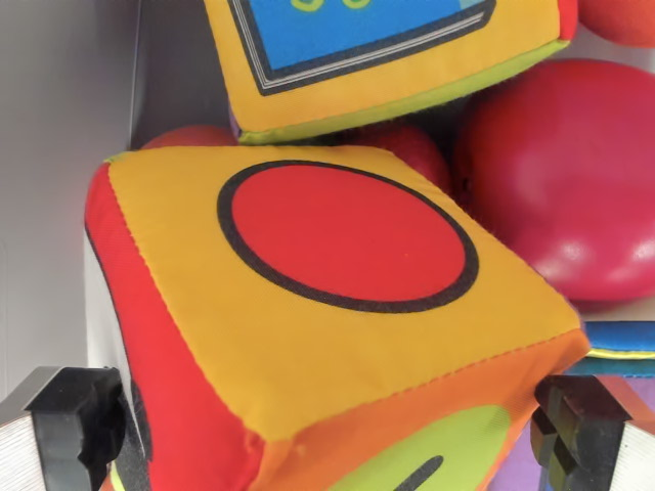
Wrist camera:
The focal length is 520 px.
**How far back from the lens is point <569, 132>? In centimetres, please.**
about 13.3 centimetres

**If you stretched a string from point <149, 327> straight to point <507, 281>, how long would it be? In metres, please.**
about 0.064 metres

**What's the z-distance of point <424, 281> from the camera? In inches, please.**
about 3.6 inches

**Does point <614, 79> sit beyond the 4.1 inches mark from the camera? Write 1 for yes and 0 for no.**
1

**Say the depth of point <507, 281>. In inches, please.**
about 3.9 inches

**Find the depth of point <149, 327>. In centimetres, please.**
about 8.0 centimetres

